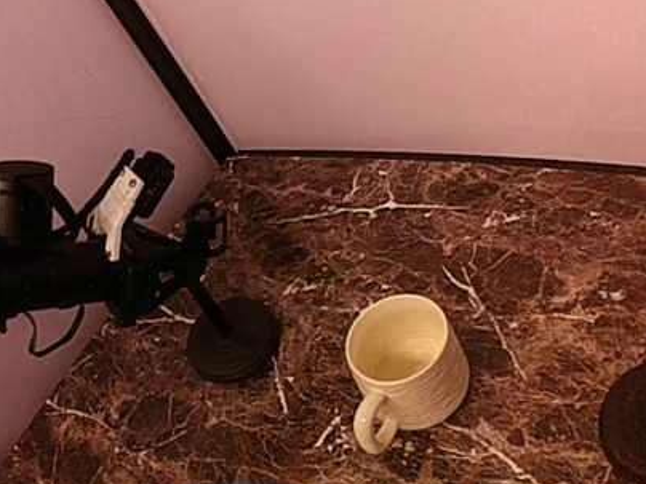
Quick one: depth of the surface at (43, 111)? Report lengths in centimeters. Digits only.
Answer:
69.9
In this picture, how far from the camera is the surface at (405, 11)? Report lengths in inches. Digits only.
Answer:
23.4
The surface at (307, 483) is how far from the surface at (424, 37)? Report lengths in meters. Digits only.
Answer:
0.500
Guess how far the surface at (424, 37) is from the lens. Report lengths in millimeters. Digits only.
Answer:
612
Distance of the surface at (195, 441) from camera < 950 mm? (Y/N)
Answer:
Y
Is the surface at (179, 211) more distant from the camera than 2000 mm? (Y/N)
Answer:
N
